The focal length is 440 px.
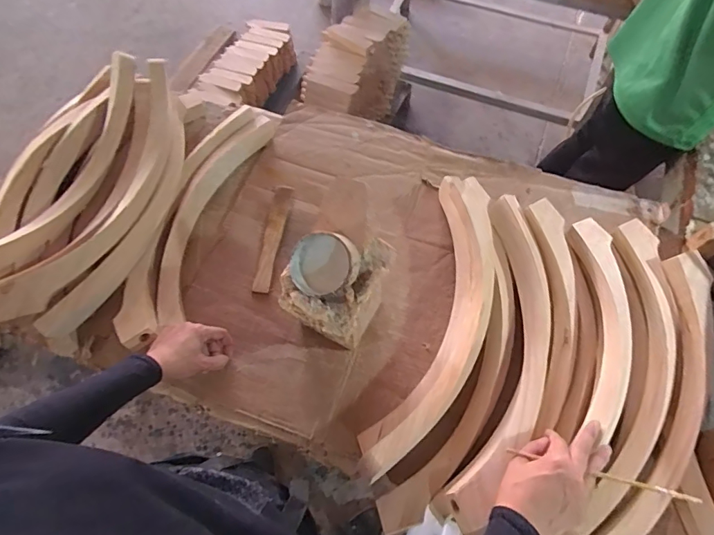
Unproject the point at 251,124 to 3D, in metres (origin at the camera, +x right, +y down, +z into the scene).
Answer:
(-0.212, -0.287, 0.892)

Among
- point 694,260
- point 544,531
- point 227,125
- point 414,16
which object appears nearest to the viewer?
point 544,531

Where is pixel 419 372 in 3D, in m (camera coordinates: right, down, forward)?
(0.100, 0.167, 0.705)

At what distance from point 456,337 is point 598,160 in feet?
2.533

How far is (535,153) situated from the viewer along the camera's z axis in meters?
1.805

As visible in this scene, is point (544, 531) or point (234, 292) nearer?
point (544, 531)

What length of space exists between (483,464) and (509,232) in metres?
0.379

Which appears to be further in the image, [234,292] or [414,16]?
[414,16]

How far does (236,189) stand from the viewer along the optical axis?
859 millimetres

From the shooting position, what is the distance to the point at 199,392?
698 mm

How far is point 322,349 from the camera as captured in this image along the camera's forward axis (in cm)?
72.7

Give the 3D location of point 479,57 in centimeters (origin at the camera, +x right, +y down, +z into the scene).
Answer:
(61.3, -105.1, 221.3)

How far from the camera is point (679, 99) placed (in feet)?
2.729

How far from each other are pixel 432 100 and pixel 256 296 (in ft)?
5.212

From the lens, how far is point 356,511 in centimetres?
129.1

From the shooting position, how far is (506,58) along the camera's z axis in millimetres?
2150

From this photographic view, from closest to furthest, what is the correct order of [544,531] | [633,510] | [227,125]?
[544,531], [633,510], [227,125]

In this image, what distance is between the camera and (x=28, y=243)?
0.692 metres

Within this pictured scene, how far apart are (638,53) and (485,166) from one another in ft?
1.348

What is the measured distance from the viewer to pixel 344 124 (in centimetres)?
93.3

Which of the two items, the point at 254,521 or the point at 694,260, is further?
the point at 694,260

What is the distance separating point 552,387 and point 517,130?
1530 mm

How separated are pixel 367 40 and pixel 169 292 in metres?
1.274
